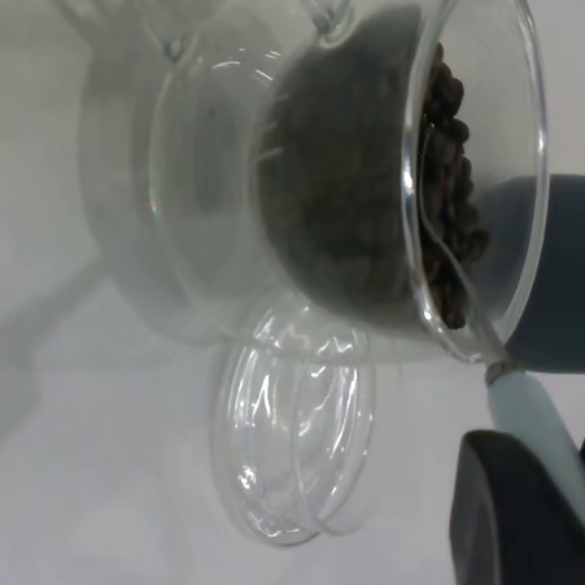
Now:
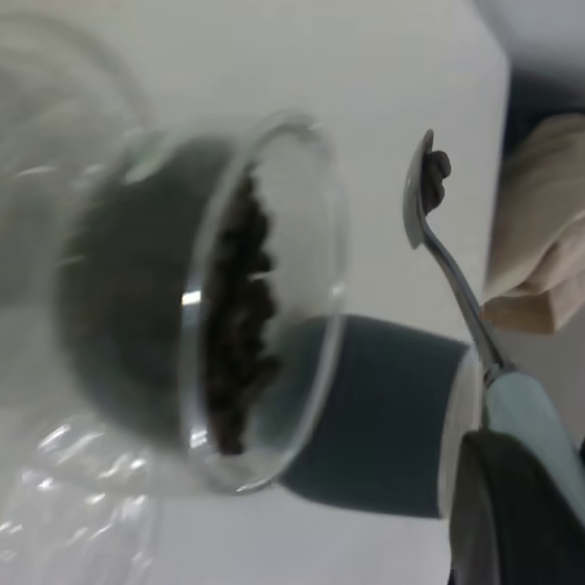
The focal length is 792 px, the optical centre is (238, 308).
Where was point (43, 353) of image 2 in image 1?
[245, 244]
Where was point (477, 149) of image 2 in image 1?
out of view
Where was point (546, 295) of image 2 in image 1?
out of view
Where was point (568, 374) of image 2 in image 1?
out of view
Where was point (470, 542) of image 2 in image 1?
on the gripper
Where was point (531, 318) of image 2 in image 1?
out of view
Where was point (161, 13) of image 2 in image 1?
out of view
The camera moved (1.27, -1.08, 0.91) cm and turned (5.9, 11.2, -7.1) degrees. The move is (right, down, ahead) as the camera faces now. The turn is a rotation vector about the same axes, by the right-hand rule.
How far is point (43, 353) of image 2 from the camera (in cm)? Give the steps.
Same point in image 1: (245, 244)
Lens distortion: small
With the camera's turn undone = (245, 244) rotated by (-5.9, -11.2, 7.1) degrees = (92, 317)
Disparity in x = 92 - 43 = 49 px
Pixels from centre = 92 - 238 = -146 px
Depth = (focal length · move right - pixels from centre · move ahead) / disparity = (792 · 1.27 - (-146) · 0.91) / 49 = (1005.84 - (-132.86)) / 49 = 1138.7 / 49 = 23.2 cm
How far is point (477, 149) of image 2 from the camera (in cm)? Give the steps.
Same point in image 1: out of view, so can't triangulate
Estimated depth ≈ 77.8 cm
